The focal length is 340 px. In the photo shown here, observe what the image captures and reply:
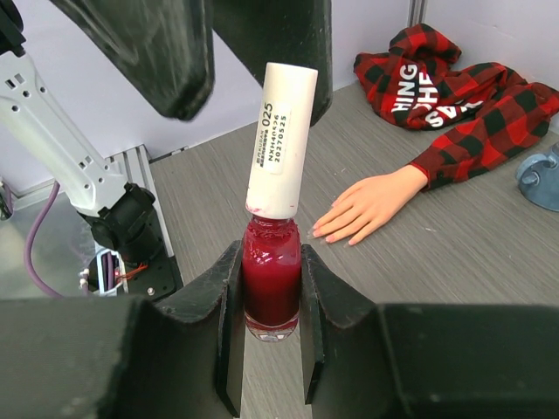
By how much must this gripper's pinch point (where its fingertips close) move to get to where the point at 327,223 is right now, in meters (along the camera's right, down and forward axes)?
(0.076, 0.005, 0.392)

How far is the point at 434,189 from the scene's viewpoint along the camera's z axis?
0.568 metres

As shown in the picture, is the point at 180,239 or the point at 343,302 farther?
the point at 180,239

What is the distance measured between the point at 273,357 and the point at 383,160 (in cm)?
39.6

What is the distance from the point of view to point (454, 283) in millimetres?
459

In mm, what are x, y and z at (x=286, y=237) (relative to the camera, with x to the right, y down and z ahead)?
(2, 9, 108)

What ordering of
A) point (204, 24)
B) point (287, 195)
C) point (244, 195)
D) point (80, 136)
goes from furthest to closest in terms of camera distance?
point (244, 195) → point (80, 136) → point (287, 195) → point (204, 24)

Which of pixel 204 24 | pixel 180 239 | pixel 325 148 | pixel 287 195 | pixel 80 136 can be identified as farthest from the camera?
pixel 325 148

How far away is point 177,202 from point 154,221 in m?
0.063

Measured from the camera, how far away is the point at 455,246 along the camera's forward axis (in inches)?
19.45

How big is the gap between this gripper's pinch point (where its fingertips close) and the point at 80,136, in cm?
35.7

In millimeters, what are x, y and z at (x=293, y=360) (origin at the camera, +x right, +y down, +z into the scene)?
(15, 190, 428)

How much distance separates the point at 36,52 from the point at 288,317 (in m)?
0.703

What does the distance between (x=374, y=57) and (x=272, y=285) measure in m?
0.764

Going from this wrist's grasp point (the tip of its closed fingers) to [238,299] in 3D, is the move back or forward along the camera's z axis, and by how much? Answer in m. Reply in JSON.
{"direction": "back", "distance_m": 0.047}

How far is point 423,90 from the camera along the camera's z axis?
672 millimetres

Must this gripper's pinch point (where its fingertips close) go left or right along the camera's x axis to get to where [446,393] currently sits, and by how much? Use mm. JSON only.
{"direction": "right", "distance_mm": 17}

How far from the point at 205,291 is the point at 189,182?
60.8 centimetres

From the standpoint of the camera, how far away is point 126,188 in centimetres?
46.2

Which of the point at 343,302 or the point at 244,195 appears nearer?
the point at 343,302

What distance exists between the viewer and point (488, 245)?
0.487 meters

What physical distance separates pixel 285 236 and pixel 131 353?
0.074 meters

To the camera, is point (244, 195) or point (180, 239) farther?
point (244, 195)

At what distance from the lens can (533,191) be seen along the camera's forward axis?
1.676 ft

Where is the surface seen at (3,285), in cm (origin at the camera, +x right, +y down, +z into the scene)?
(-47.3, 12.9, 57.6)

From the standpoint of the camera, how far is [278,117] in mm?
93

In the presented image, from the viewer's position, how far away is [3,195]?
686mm
